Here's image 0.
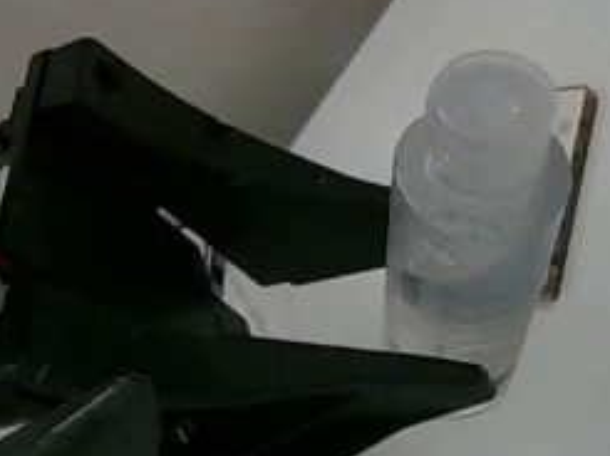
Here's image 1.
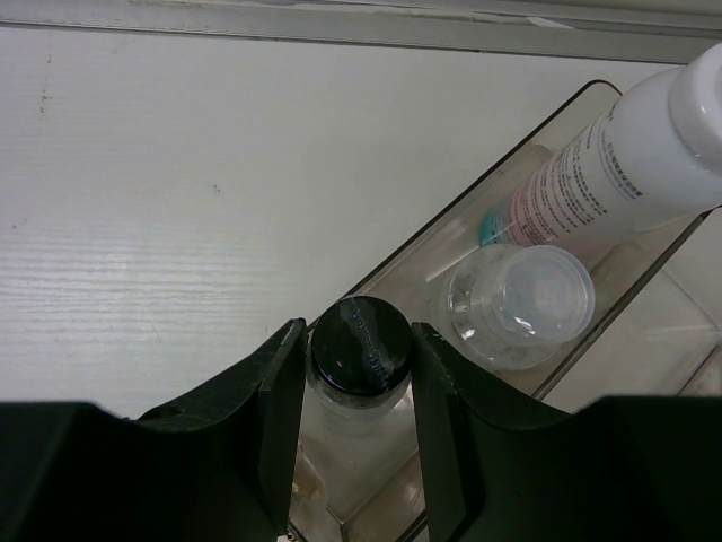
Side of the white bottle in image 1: right.
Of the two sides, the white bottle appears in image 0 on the right.
